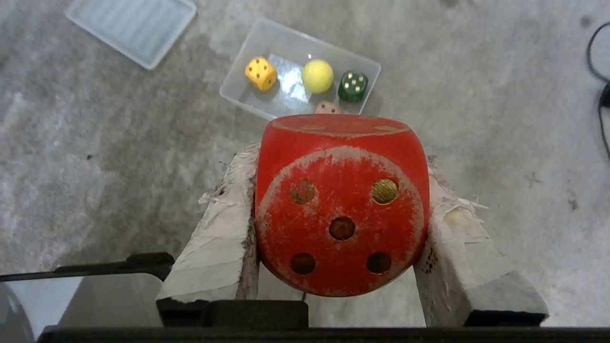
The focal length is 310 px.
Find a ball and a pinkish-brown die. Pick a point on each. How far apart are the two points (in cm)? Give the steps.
Ball: pixel (318, 69), depth: about 59.0 cm
Pinkish-brown die: pixel (327, 105), depth: about 58.8 cm
Offset in the image plane: about 7.1 cm
Depth offset = 59.0 - 58.8 = 0.2 cm
Distance = sqrt(offset in the image plane^2 + depth offset^2) = sqrt(7.1^2 + 0.2^2) = 7.1 cm
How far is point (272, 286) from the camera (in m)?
0.596
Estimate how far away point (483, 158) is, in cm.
60.0
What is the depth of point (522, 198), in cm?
58.8
